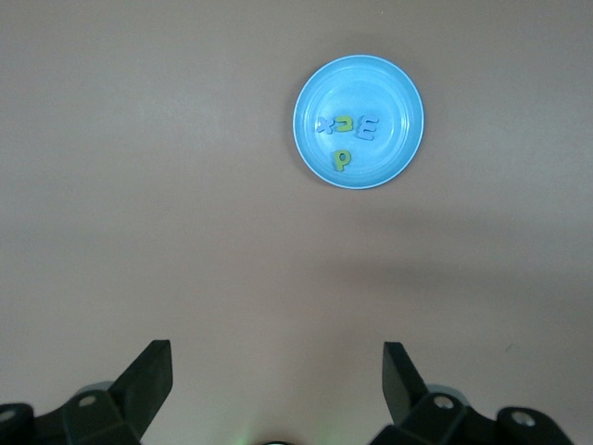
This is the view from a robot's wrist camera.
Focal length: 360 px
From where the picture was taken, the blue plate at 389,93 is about 553 mm away.
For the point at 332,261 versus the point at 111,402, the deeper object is the point at 332,261.
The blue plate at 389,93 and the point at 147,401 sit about 540 mm from each other.
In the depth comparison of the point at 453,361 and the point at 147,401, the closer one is the point at 147,401.
